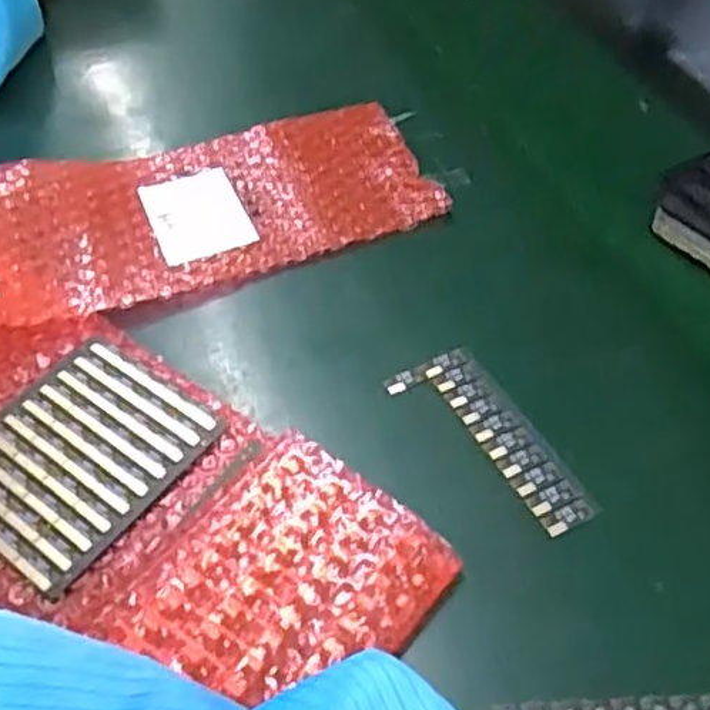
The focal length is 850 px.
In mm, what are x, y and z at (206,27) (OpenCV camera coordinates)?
(-111, -243, 619)

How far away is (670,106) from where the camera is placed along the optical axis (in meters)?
0.541

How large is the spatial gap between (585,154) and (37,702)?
411 mm

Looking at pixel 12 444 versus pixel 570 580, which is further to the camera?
pixel 12 444

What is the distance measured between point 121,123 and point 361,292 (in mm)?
212

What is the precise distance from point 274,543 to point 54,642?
9.5cm

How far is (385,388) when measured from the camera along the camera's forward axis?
387mm

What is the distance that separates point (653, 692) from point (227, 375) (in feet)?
0.709

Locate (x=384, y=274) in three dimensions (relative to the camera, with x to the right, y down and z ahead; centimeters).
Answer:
(1.5, -4.1, 43.2)

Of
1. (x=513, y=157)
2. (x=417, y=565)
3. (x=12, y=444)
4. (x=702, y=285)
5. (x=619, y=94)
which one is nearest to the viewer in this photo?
(x=417, y=565)

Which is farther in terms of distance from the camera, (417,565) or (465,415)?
(465,415)

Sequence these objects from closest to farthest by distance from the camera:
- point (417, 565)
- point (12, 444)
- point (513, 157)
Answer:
point (417, 565), point (12, 444), point (513, 157)

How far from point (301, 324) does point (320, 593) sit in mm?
139

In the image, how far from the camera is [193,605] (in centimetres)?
31.7

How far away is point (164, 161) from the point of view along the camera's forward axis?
486mm

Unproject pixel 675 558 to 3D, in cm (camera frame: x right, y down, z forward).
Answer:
(12.2, 7.7, 33.2)

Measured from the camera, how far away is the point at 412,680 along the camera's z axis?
0.244 metres

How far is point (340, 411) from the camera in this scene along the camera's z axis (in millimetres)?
385

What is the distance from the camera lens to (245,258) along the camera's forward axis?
438mm

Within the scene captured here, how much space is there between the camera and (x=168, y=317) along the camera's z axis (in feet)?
1.386

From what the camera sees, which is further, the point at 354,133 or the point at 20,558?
the point at 354,133

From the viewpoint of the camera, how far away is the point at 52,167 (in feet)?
1.519

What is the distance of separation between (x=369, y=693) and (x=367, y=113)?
1.210 ft
